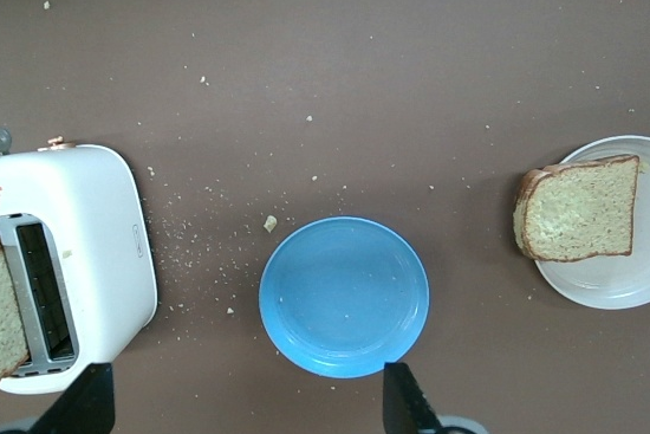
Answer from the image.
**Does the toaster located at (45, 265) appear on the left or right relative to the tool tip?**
Left

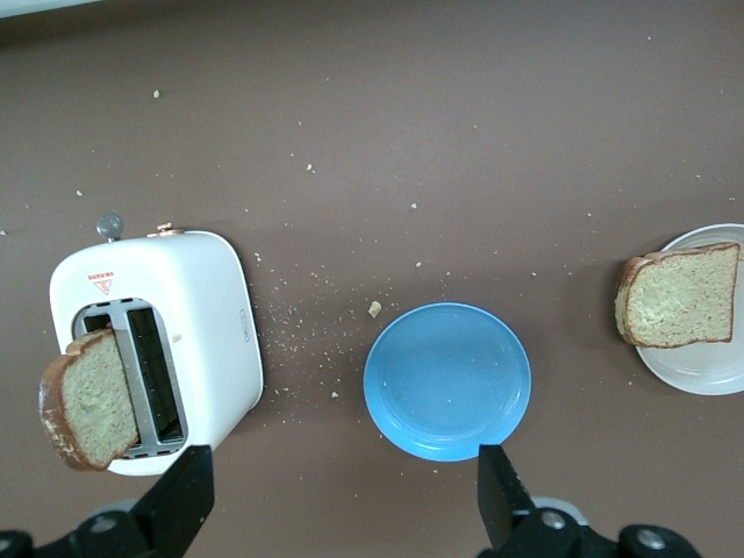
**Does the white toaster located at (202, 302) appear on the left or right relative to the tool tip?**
Left

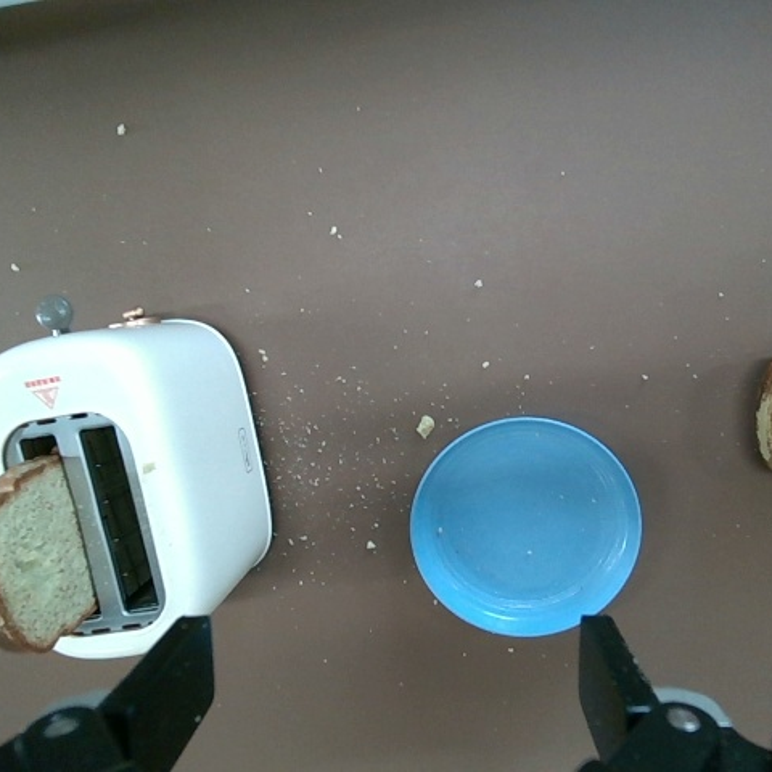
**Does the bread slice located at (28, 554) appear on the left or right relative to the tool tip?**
Left

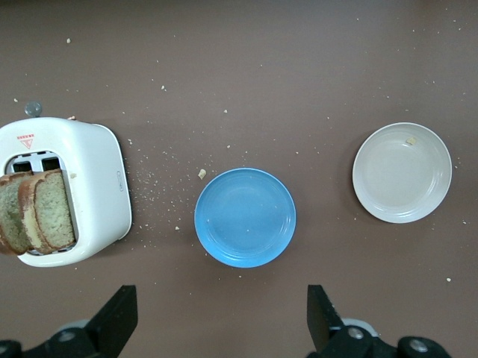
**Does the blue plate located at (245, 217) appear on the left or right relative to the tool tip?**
Right

